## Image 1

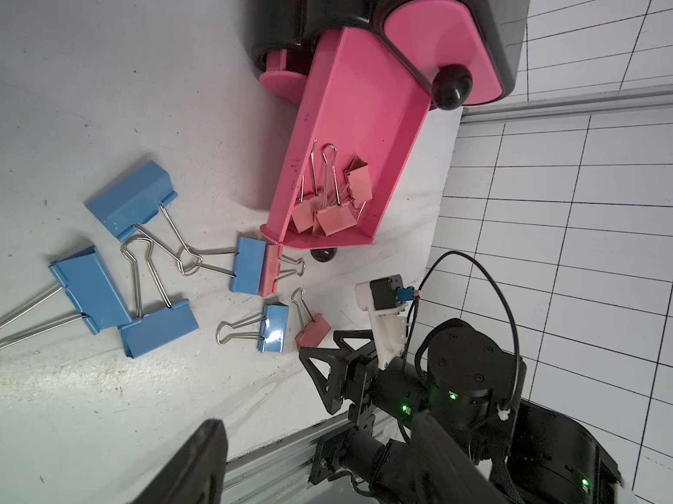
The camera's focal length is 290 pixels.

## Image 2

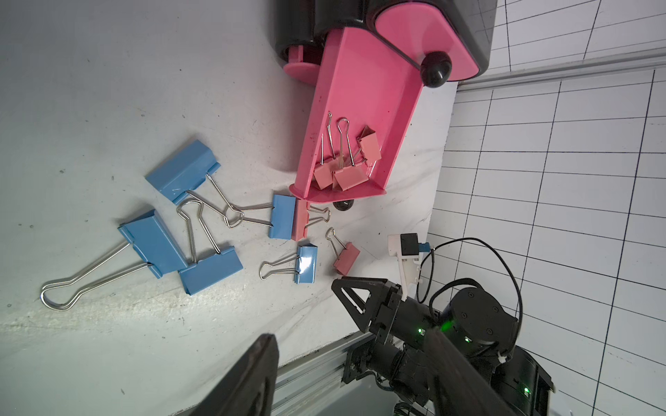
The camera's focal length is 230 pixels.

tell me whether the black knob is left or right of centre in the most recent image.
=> Right
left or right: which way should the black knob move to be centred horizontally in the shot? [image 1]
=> Left
